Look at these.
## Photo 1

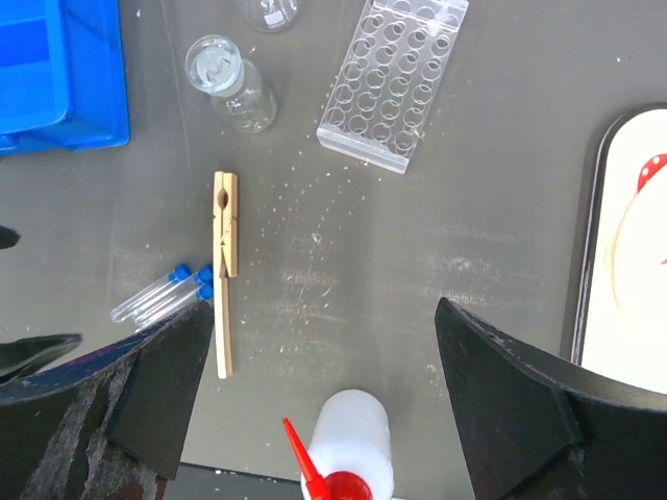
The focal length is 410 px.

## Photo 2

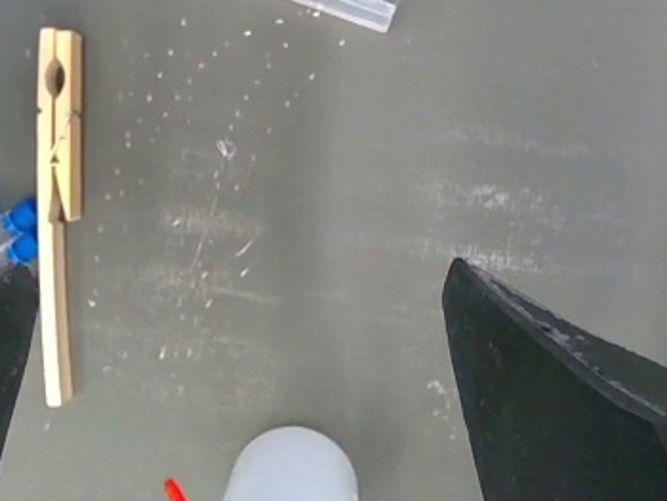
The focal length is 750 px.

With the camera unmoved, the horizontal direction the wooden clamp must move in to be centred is right.
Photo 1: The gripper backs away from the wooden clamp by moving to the right.
